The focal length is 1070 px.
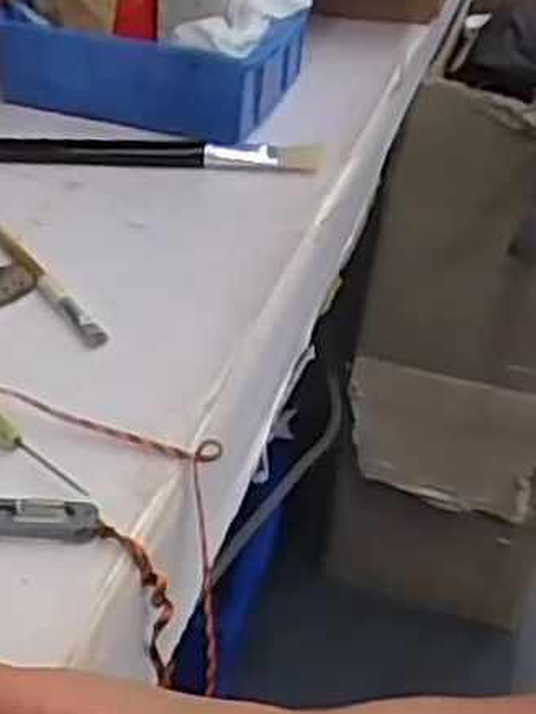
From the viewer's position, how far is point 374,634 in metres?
1.353

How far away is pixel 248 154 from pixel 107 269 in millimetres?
168

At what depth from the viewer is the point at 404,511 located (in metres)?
1.332

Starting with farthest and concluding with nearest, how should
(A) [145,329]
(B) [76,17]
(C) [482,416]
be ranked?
(C) [482,416], (B) [76,17], (A) [145,329]

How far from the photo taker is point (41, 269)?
0.582 m

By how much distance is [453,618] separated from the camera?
1394 millimetres

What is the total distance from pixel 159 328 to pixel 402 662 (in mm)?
930

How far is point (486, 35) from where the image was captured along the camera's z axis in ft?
3.994

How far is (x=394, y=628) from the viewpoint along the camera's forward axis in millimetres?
1362

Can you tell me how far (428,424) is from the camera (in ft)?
3.901

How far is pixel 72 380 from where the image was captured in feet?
1.683

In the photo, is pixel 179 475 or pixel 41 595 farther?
pixel 179 475

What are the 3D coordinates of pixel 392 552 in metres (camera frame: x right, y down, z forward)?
(0.158, 0.250, 1.358)

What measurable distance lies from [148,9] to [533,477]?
0.687 m

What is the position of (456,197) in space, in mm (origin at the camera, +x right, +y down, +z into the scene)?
(173, -146, 998)

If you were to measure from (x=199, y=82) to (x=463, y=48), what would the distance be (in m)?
0.637

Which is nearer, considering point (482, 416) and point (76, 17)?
point (76, 17)

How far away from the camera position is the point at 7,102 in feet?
2.511

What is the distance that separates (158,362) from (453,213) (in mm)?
540

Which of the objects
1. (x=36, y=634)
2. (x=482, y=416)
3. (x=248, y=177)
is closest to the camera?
(x=36, y=634)

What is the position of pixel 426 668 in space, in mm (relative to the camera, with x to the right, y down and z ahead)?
(204, 401, 1366)

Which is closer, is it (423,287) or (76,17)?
(76,17)

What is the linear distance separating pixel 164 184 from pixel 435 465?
633mm
